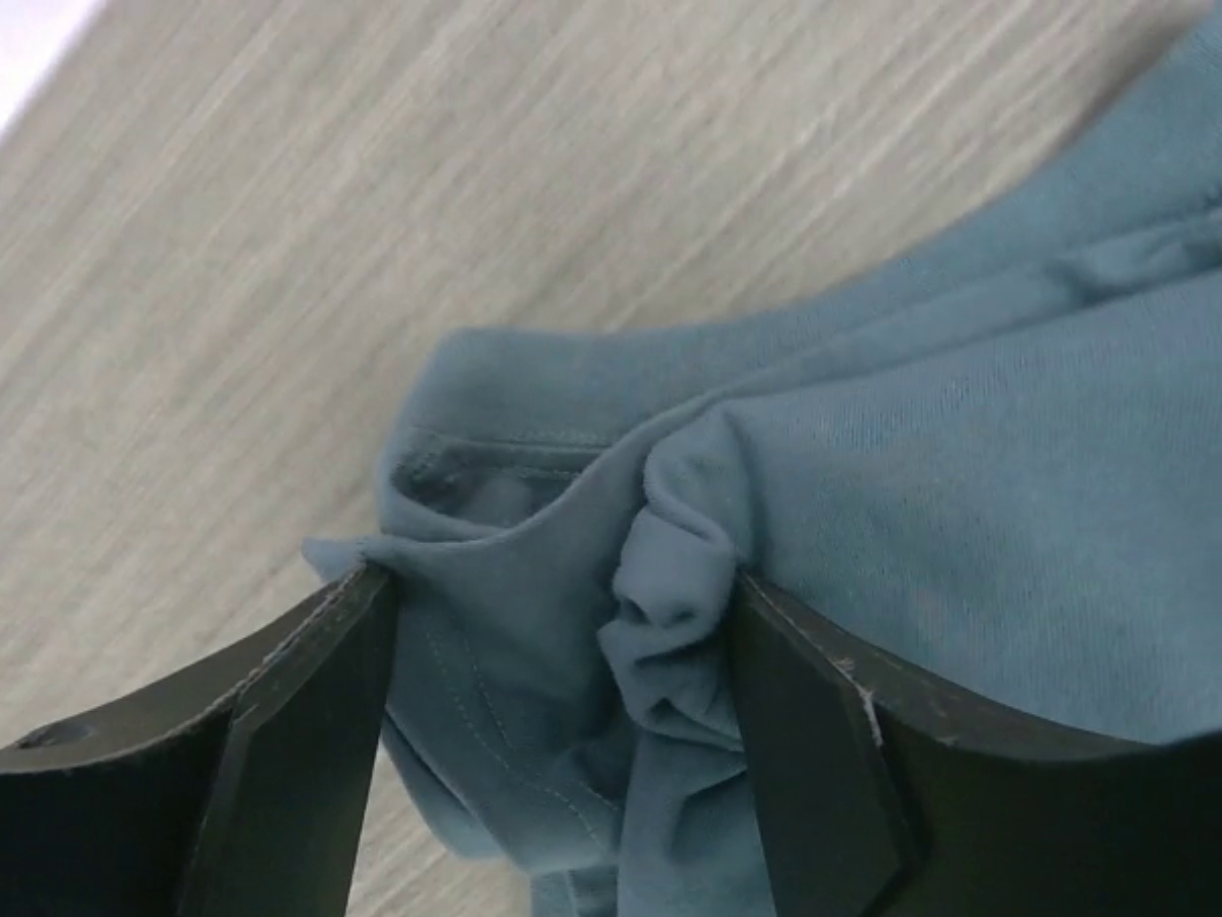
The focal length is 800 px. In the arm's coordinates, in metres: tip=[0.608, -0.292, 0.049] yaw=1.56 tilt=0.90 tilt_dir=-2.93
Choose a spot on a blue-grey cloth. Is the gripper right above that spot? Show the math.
Blue-grey cloth: pixel (964, 446)
Going straight down, the gripper lands at: (558, 587)
Error right in the image ~ 0.073 m
Error up in the image ~ 0.026 m
Image right, in the arm's axes = (cos(yaw), sin(yaw)) = (cos(1.56), sin(1.56)) = (0.011, 1.000)
Image up, in the arm's axes = (-sin(yaw), cos(yaw)) = (-1.000, 0.011)
Move = error right * image right + error up * image up = 0.073 * (0.011, 1.000) + 0.026 * (-1.000, 0.011) = (-0.025, 0.073) m
New position = tip + move = (0.608, -0.292) + (-0.025, 0.073) = (0.583, -0.219) m
Distance to move = sqrt((-0.025)**2 + 0.073**2) = 0.077 m
Lined up (within 0.02 m)? 0.077 >= 0.02, so no
